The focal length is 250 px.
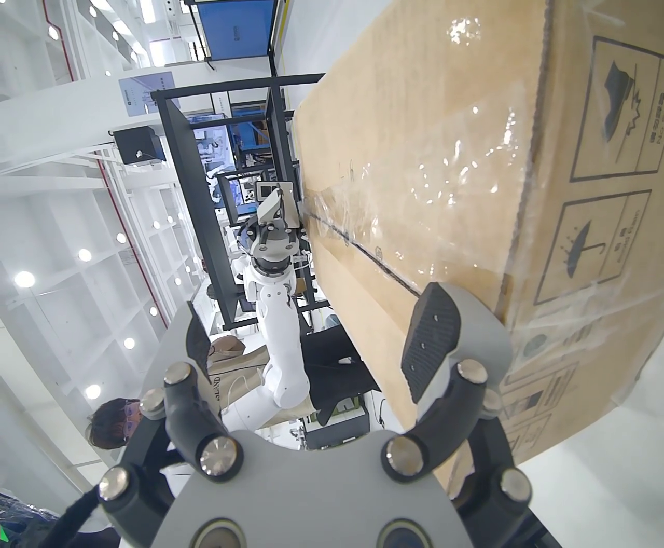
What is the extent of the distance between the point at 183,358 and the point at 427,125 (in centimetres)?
12.0

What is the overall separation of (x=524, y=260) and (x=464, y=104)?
0.165 feet

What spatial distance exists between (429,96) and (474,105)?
0.022 metres

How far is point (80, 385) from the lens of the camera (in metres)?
2.706

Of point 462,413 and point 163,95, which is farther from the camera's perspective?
point 163,95

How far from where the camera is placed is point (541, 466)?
0.250m

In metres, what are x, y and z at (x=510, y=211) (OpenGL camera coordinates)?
(0.053, 0.018, -0.068)

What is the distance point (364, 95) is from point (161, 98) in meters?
0.848

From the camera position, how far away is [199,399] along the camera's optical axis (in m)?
0.072

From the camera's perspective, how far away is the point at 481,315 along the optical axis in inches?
3.08

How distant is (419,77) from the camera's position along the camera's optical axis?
0.085m

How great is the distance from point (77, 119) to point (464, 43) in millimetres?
4474

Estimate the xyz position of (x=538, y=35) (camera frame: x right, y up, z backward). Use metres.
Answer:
(0.048, 0.054, -0.047)

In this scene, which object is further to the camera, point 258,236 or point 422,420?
point 258,236

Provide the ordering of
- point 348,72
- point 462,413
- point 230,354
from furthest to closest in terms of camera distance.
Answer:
point 230,354, point 348,72, point 462,413

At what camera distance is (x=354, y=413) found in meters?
2.375

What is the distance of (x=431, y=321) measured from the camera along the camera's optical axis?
0.285ft

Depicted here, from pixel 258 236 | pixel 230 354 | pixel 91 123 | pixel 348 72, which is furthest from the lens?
pixel 91 123

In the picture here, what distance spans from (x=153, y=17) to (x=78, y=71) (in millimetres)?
1519

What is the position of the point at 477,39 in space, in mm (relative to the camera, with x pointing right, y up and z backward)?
(42, 65, -60)

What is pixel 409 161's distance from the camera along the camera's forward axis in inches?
4.12

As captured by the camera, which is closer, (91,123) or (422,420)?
(422,420)

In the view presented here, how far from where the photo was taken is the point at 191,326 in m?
0.098
